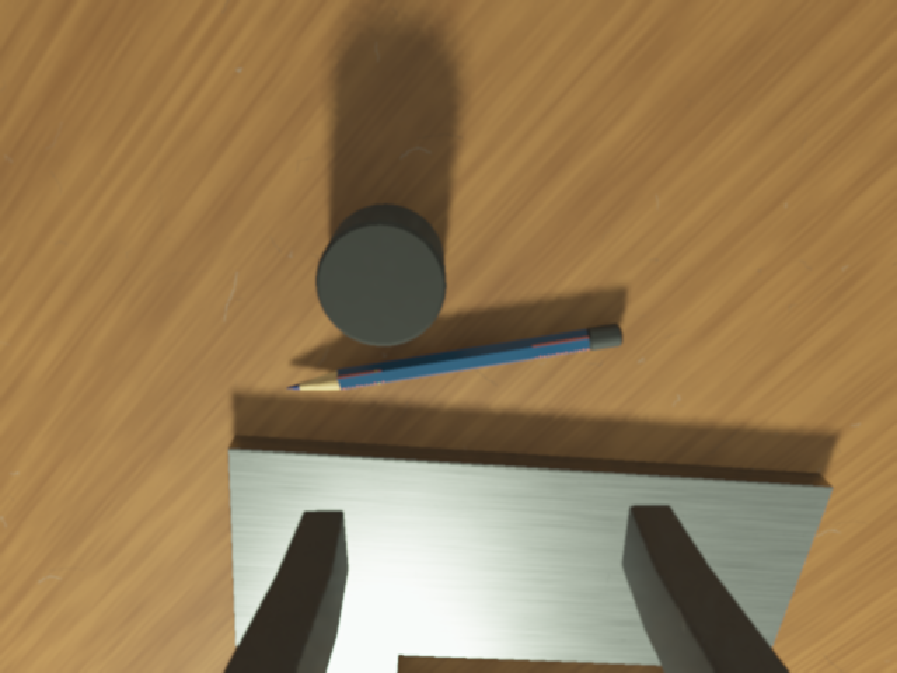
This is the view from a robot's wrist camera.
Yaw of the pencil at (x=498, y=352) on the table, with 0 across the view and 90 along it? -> 9 deg
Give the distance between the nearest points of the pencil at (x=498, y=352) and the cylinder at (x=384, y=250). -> 1.4 centimeters
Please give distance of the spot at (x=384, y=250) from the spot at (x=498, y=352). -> 5.5 centimeters
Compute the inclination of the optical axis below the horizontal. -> 68 deg
